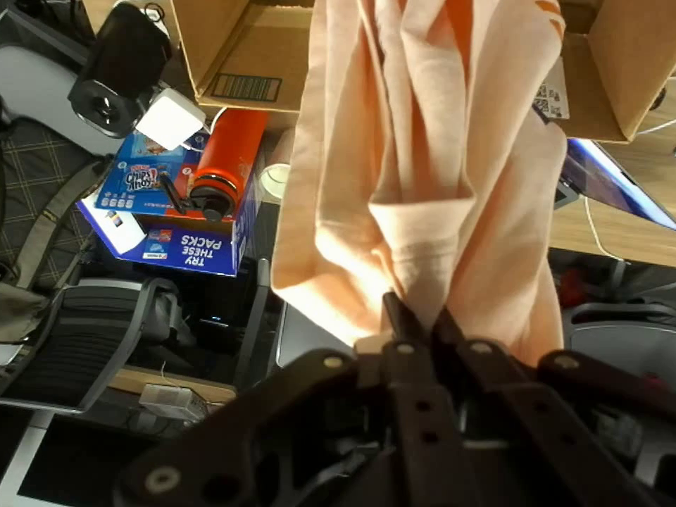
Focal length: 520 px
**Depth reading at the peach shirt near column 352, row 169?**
It's 173 millimetres away.

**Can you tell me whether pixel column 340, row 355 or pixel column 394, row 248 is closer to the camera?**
Pixel column 340, row 355, it seems.

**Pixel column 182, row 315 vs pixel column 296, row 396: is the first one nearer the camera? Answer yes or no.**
No

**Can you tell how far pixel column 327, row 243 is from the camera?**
I'd estimate 174 millimetres.

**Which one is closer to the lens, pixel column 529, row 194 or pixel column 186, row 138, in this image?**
Pixel column 529, row 194 is nearer the lens.

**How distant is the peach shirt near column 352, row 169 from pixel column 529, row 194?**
Roughly 63 millimetres.

